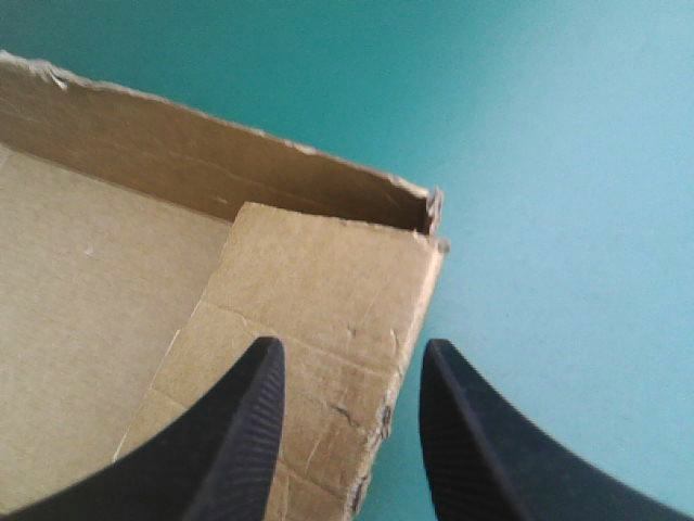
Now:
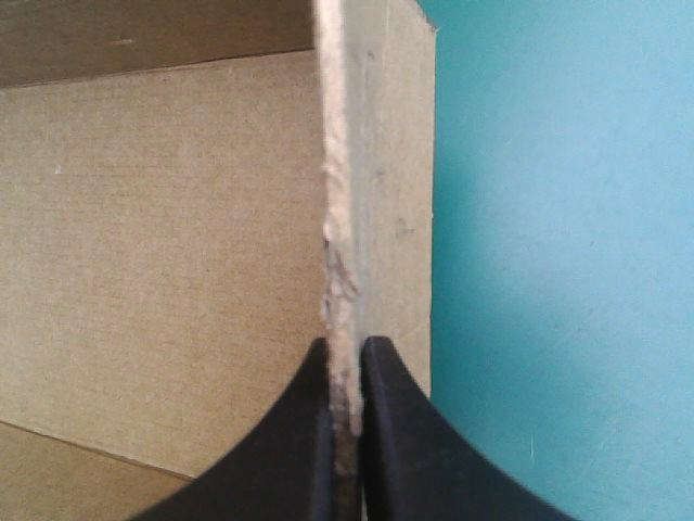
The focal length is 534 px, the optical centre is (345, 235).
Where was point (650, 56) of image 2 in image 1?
[565, 160]
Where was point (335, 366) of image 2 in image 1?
moved
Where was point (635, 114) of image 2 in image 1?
[551, 205]
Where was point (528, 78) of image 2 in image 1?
[466, 162]
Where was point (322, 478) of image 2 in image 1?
on the gripper
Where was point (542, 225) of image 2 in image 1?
[468, 289]
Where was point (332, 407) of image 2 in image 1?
on the gripper
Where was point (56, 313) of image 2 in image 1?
out of view
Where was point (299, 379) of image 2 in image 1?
on the gripper
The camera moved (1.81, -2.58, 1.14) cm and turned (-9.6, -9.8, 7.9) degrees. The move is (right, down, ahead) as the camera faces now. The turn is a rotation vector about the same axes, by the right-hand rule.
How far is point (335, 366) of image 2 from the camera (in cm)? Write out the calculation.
Match in image 1: it moved, so can't triangulate
Estimated depth: about 9.9 cm
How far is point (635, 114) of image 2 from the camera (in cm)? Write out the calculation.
Match in image 1: (551, 205)
Lens distortion: small
Without the rotation = (551, 205) rotated by (9.6, 9.8, -7.9) degrees = (659, 68)
Disparity in y = 68 - 114 = -46 px
Pixels from centre = 68 - 235 = -167 px
Depth = (focal length * move down - pixels from centre * move ahead) / disparity = (534 * (-2.58) - (-167) * 1.14) / (-46) = (-1377.72 - (-190.38)) / (-46) = -1187.34 / (-46) = 25.8 cm
